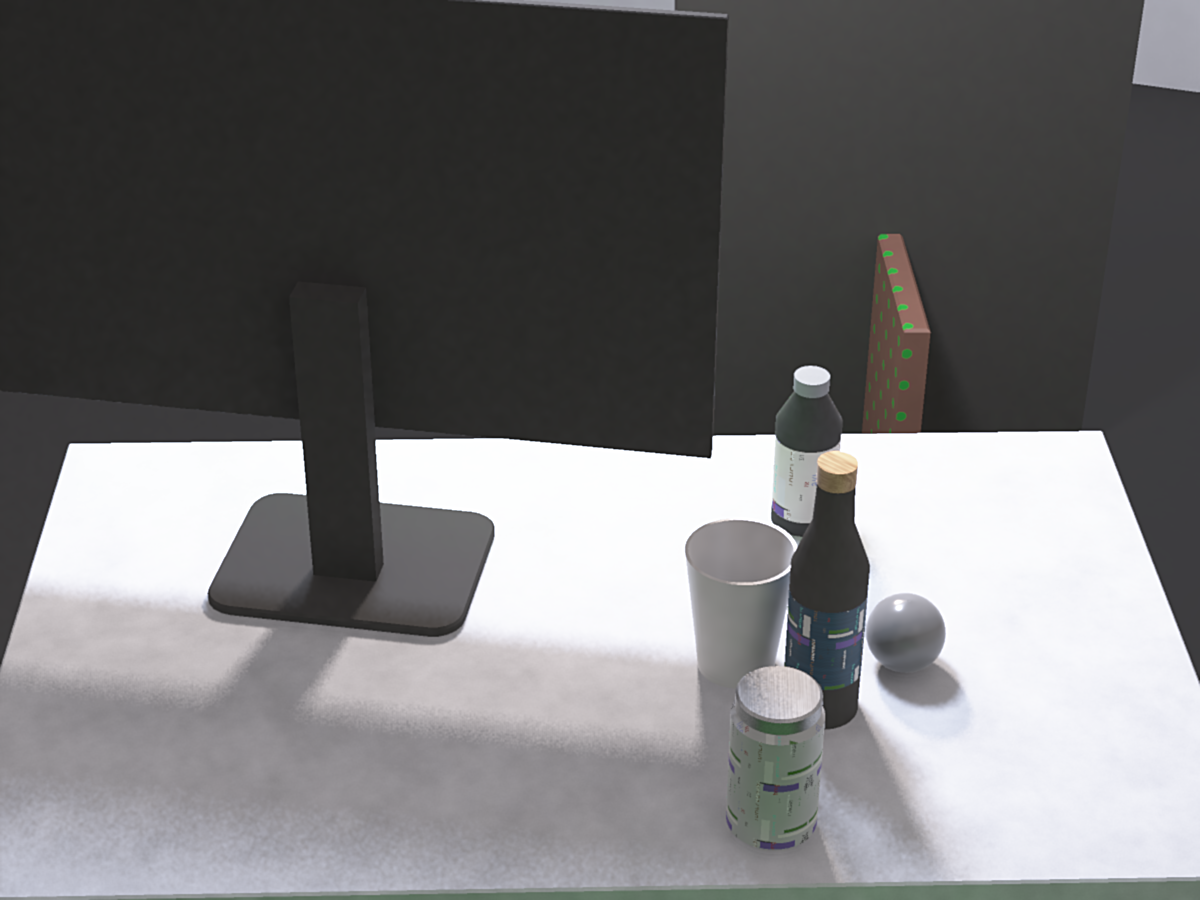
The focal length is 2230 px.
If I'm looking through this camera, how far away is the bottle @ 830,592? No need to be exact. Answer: 1.7 metres
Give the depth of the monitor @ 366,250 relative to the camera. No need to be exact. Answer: 1.7 metres
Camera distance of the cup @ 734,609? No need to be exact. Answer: 1.7 metres
